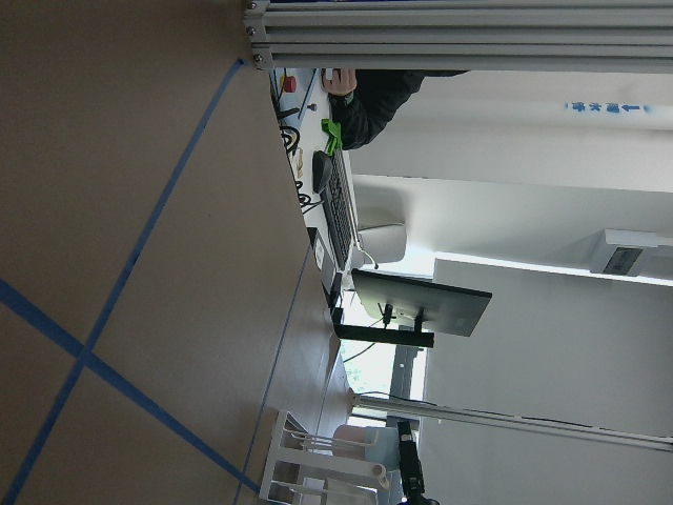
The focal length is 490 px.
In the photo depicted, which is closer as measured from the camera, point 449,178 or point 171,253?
point 171,253

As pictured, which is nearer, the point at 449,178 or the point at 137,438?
the point at 137,438

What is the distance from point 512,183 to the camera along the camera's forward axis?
235.1 centimetres

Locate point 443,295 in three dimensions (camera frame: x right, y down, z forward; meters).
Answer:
(0.241, 0.090, 1.109)

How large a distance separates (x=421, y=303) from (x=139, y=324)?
890mm

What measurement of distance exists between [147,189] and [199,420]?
257 millimetres

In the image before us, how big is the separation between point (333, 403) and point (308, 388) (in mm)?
294

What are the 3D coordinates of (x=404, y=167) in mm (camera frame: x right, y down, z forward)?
(342, -445, 2485)

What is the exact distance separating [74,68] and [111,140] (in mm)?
54

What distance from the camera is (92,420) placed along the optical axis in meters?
0.349

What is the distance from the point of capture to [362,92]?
141.6 cm

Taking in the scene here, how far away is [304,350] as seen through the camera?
2.966 feet

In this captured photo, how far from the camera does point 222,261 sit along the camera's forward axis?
1.750 ft

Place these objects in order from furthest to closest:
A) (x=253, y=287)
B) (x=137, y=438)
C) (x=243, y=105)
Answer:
(x=253, y=287)
(x=243, y=105)
(x=137, y=438)

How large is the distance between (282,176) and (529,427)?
1092 millimetres

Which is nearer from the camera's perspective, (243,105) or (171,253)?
(171,253)

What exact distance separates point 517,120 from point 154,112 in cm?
238.5

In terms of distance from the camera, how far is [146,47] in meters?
0.372

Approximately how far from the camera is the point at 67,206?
1.017 ft

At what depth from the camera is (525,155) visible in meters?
2.424

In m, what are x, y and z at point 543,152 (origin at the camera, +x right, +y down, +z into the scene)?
(1.018, -0.511, 2.416)

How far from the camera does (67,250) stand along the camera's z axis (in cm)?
31.3

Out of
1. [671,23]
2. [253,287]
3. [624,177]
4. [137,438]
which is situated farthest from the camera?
[624,177]
